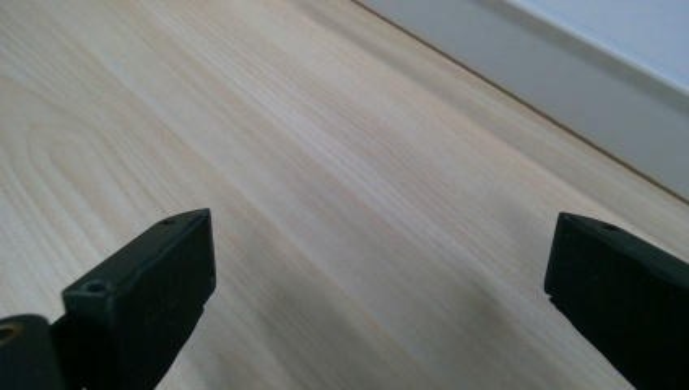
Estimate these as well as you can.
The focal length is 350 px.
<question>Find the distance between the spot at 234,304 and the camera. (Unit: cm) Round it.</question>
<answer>About 11 centimetres.</answer>
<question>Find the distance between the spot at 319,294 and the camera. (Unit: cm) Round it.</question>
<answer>About 11 centimetres.</answer>
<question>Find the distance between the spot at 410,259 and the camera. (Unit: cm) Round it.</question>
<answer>About 12 centimetres.</answer>
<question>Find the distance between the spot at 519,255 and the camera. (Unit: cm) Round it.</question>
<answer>About 12 centimetres.</answer>
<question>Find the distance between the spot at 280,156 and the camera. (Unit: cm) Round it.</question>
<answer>About 13 centimetres.</answer>
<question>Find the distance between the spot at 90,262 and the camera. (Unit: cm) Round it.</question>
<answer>About 12 centimetres.</answer>
